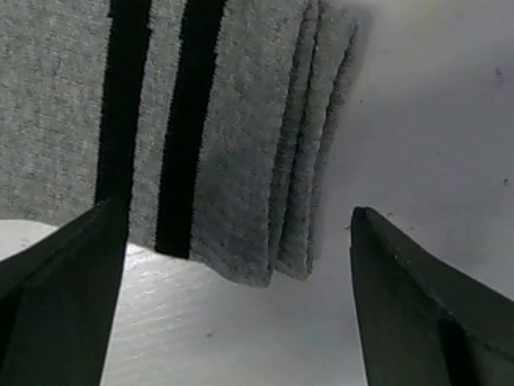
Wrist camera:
- tool tip to the grey fabric sock along axis: 4.4 centimeters
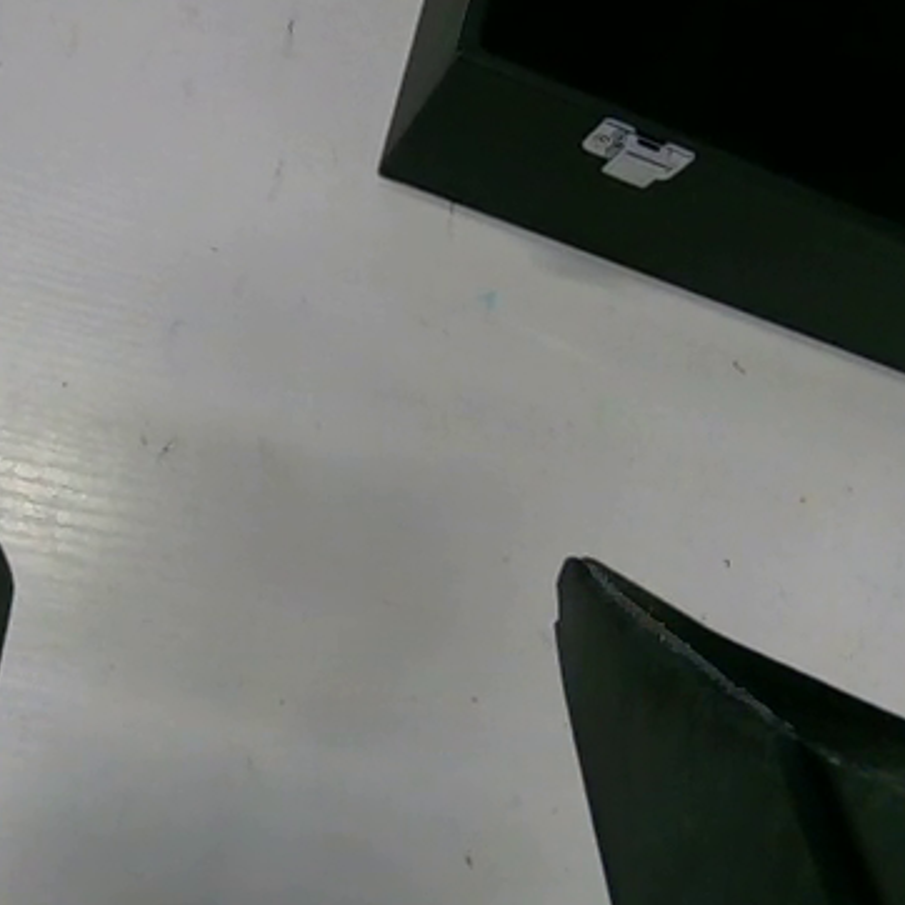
- tool tip to the black box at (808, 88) along axis: 24.5 centimeters
